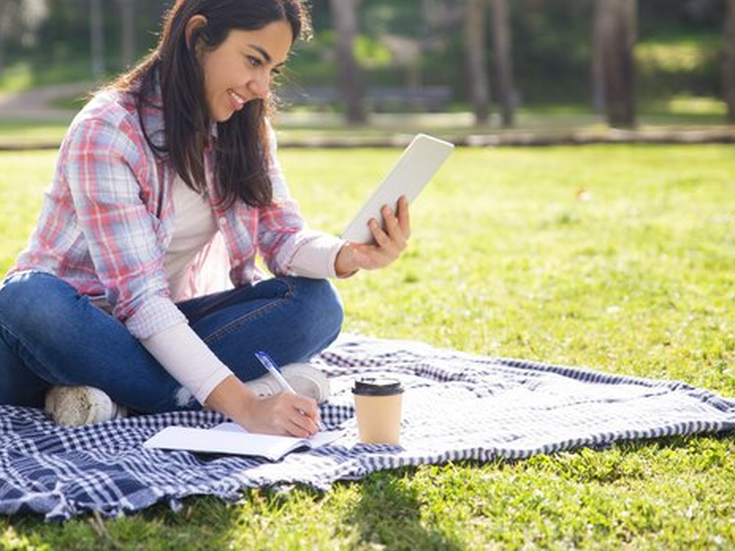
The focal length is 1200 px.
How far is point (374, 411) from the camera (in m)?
3.33
